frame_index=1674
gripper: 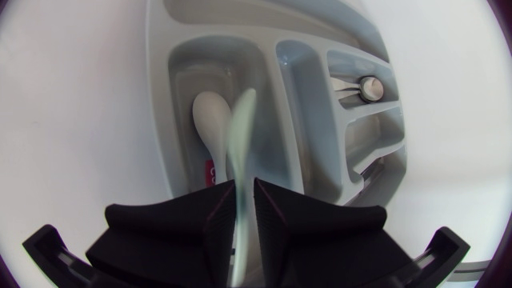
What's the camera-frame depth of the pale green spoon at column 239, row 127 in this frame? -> 108 millimetres
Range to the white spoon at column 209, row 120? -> 106 millimetres
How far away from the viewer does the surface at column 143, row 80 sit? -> 101 millimetres
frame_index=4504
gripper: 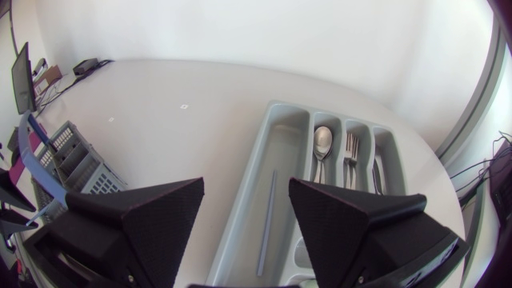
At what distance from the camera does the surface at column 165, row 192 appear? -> 67 millimetres
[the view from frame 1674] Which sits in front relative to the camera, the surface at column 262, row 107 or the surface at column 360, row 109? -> the surface at column 262, row 107
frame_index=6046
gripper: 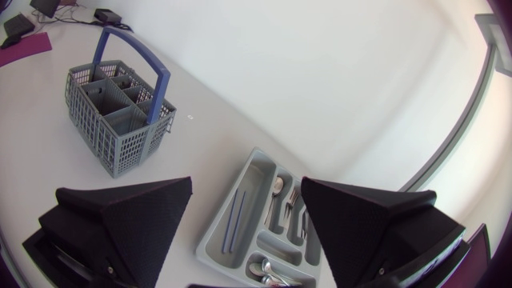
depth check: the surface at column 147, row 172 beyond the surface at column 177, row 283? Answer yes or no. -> yes
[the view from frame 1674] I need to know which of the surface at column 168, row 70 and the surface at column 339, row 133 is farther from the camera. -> the surface at column 339, row 133
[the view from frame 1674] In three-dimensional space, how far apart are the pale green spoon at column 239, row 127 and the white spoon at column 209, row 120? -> 18 millimetres
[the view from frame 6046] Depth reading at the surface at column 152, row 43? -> 799 millimetres
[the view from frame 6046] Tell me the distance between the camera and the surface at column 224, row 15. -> 663 millimetres
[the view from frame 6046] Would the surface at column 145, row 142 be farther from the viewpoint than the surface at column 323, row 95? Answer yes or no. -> no
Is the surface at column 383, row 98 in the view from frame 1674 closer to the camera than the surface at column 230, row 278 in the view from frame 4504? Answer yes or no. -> no
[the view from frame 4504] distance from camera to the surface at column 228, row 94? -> 479 millimetres
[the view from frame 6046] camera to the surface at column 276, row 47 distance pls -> 662 millimetres
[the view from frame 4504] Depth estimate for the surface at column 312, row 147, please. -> 333 millimetres
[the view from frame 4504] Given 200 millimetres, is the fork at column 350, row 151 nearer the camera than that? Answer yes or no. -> no
